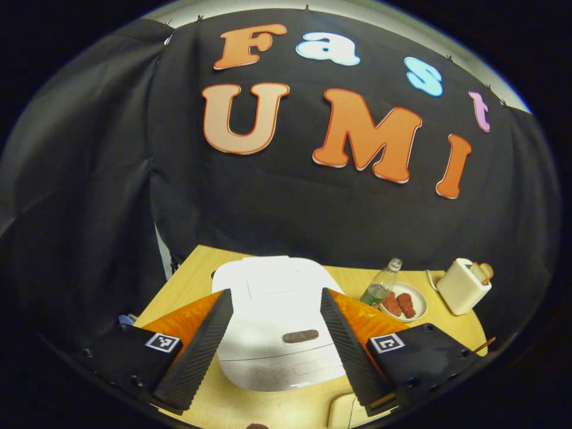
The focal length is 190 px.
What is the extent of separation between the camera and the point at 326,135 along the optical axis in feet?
1.747

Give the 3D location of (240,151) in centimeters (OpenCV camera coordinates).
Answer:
(-15.3, -24.3, 60.0)

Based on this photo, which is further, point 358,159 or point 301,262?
point 358,159

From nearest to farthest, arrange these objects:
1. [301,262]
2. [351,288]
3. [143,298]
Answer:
[301,262] → [351,288] → [143,298]

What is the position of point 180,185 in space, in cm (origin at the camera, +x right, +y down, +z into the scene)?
(-46.1, -14.8, 73.3)

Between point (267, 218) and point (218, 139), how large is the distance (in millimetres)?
375

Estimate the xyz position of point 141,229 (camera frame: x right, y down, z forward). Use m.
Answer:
(-0.648, 0.078, 0.676)

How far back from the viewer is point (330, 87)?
0.461 m

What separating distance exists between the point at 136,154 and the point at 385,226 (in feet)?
3.416

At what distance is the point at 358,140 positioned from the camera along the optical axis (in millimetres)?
523

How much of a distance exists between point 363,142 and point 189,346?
2.083ft

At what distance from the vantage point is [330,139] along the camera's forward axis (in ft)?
1.754

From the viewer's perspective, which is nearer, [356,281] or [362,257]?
[356,281]

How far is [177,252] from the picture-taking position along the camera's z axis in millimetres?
897

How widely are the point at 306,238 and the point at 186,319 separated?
2.061ft

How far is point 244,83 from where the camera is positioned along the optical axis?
1.603 ft

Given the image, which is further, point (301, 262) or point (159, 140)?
point (159, 140)

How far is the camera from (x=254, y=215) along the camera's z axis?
69.9cm

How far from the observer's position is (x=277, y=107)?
0.513 meters

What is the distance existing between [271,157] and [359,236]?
0.451 m

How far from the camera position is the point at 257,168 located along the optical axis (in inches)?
24.47

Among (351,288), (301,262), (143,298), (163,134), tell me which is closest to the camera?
(301,262)

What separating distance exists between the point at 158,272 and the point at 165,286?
51.5 centimetres
